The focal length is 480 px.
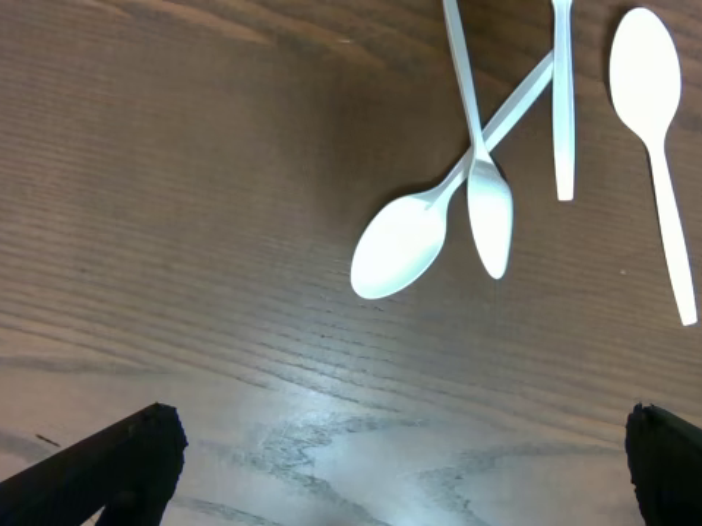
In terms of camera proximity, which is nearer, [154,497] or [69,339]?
[154,497]

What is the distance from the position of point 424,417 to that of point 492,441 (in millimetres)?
40

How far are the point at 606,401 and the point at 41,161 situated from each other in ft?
1.079

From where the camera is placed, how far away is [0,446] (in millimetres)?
274

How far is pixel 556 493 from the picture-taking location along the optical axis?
0.253 metres

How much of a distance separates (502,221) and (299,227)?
105 millimetres

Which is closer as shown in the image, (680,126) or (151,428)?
(151,428)

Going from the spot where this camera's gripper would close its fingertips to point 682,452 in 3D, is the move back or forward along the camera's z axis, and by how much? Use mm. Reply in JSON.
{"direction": "back", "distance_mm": 24}

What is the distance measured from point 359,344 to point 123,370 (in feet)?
0.417

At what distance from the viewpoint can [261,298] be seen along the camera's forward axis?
259 millimetres

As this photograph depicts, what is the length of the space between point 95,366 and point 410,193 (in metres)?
0.192

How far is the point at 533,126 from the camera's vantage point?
0.244 meters

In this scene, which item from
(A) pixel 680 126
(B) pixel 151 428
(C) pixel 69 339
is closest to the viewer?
(B) pixel 151 428

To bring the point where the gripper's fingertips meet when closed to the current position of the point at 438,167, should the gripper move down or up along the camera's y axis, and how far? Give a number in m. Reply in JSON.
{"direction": "up", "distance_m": 0.085}

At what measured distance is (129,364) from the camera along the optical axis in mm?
267

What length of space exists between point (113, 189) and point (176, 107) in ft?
0.178

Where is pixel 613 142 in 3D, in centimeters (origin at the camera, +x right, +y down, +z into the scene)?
(14.1, -6.5, 24.1)

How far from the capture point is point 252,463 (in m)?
0.265

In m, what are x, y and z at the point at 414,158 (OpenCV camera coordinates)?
(0.034, -0.055, 0.249)

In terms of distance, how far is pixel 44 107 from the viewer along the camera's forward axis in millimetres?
263

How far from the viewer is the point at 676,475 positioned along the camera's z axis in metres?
0.073

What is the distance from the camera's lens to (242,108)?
0.255 meters

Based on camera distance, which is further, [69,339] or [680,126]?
[69,339]

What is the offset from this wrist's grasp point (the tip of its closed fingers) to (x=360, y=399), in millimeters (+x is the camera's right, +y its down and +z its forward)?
(-3, 40, 164)

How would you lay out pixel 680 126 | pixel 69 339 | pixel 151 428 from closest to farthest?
pixel 151 428
pixel 680 126
pixel 69 339

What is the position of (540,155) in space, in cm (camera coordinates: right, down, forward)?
(10.1, -5.7, 24.4)

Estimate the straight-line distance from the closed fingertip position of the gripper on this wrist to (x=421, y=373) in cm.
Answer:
16.5
